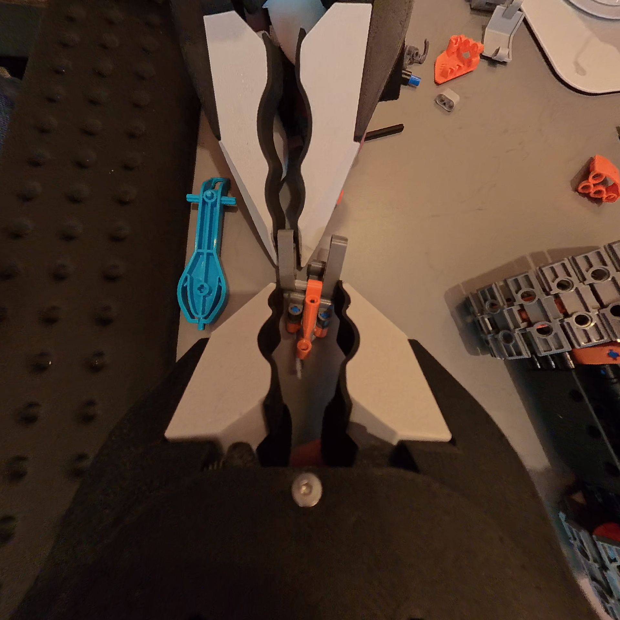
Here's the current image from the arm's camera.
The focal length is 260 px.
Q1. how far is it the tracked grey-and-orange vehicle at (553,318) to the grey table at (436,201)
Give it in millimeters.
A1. Roughly 104 mm in a straight line.

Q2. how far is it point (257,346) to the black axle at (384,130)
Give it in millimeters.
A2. Roughly 183 mm in a straight line.

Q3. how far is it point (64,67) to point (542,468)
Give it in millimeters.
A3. Roughly 360 mm in a straight line.

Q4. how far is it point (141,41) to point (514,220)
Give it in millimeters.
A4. Roughly 271 mm in a straight line.

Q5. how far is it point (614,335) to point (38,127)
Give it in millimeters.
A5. Roughly 300 mm in a straight line.

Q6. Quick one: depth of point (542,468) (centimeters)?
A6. Point (542,468) sits about 14.3 cm away.

